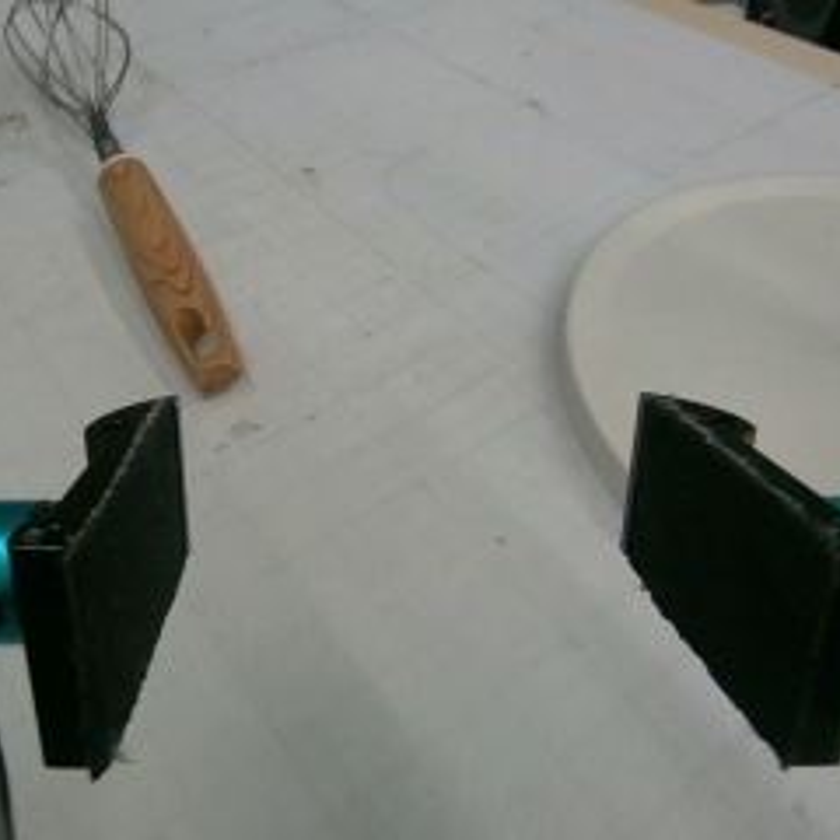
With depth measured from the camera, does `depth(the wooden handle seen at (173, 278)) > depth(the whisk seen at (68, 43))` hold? No.
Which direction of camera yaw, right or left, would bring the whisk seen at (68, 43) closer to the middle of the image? Left.
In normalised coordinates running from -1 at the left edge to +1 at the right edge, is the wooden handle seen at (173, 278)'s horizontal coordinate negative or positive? Negative.
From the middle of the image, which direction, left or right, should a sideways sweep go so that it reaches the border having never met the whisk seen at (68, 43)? Right.
